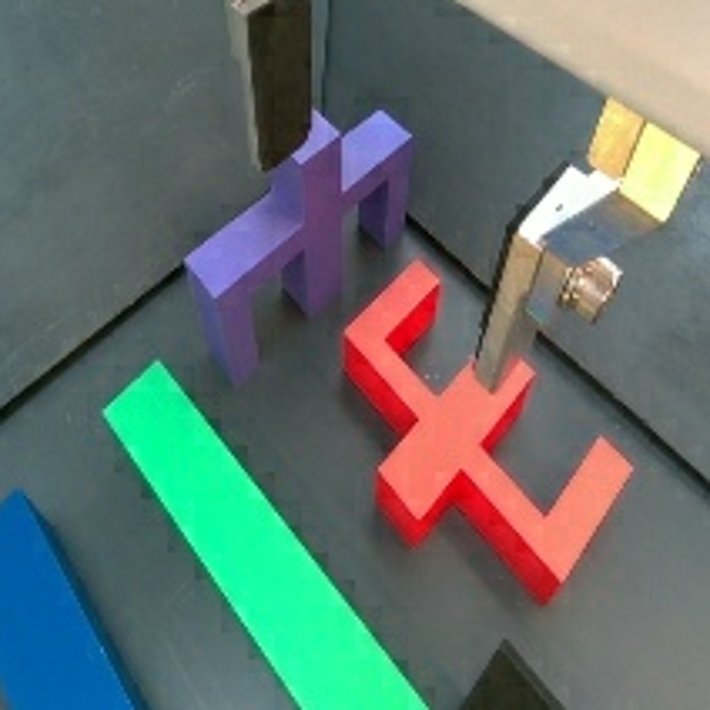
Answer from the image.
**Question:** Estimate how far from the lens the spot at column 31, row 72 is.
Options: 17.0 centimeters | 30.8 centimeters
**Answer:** 30.8 centimeters

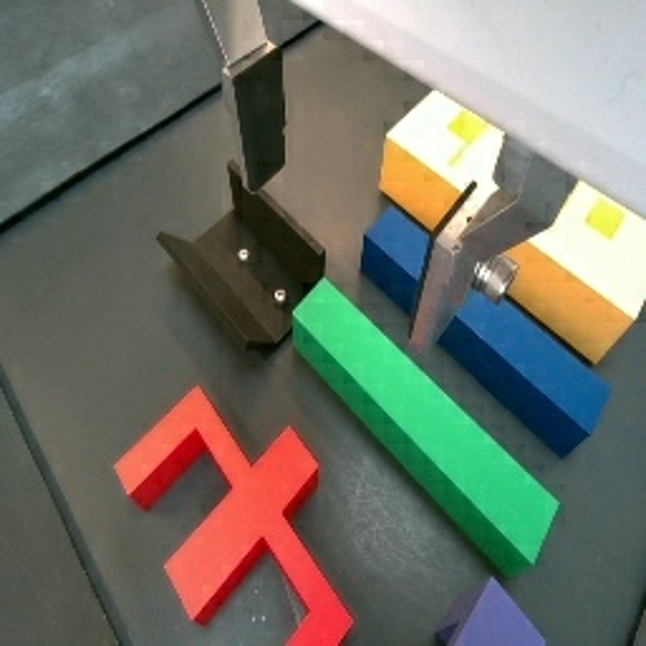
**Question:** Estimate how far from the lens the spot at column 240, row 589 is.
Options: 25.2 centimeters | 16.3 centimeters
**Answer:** 25.2 centimeters

